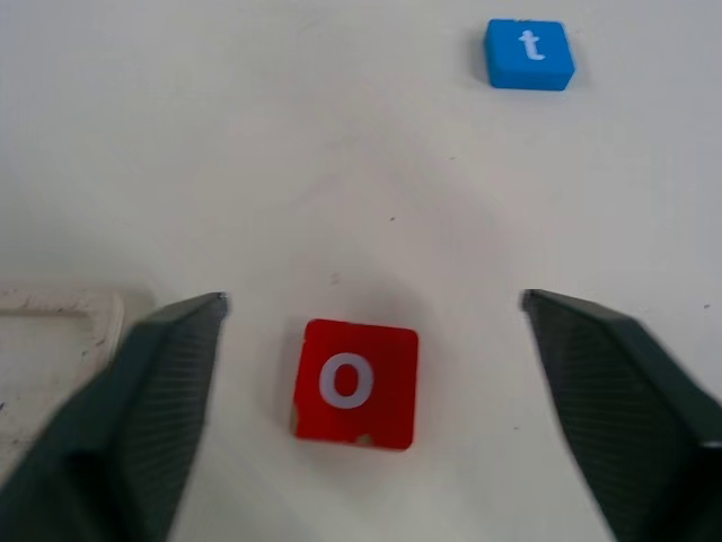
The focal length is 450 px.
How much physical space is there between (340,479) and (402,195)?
87mm

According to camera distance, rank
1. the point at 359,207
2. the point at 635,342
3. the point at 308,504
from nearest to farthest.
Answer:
the point at 635,342
the point at 308,504
the point at 359,207

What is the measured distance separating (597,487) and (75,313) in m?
0.135

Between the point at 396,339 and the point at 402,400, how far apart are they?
0.052 feet

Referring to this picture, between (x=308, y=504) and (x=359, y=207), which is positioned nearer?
(x=308, y=504)

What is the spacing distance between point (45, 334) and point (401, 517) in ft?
0.357

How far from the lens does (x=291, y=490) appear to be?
105 millimetres

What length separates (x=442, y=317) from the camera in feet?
0.417

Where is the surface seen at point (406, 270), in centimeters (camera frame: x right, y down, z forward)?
(1.6, 0.0, 13.5)

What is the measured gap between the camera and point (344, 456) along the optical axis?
111 mm

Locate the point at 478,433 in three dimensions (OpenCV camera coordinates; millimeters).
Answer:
(31, 41, 112)

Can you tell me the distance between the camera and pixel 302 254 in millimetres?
136

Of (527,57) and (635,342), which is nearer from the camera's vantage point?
(635,342)

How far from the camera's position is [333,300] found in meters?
0.130

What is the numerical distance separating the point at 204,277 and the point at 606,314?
0.339 ft

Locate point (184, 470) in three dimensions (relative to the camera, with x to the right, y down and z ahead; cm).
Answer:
(-2.9, 3.4, 7.6)

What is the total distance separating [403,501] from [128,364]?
0.073 m

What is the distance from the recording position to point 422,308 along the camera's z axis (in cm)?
12.9

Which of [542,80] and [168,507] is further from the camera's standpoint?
[542,80]

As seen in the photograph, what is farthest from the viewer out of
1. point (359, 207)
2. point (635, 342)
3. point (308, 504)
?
point (359, 207)

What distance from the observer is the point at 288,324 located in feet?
0.411

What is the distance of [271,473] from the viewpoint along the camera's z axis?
106mm

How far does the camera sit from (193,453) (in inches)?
3.17
